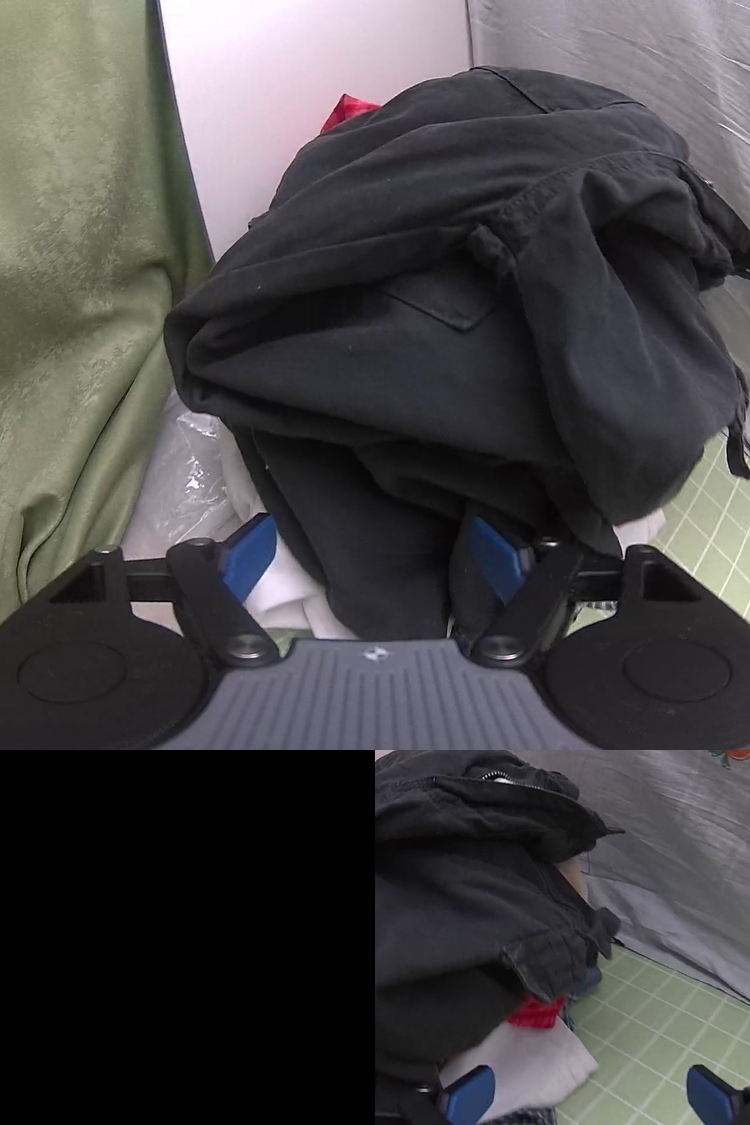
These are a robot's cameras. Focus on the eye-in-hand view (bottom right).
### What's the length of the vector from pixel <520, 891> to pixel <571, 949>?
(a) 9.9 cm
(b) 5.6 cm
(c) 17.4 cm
b

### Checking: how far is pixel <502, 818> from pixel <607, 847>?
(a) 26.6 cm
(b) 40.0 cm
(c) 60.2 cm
a

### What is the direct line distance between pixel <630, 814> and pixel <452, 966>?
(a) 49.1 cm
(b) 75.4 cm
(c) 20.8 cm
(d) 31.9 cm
d

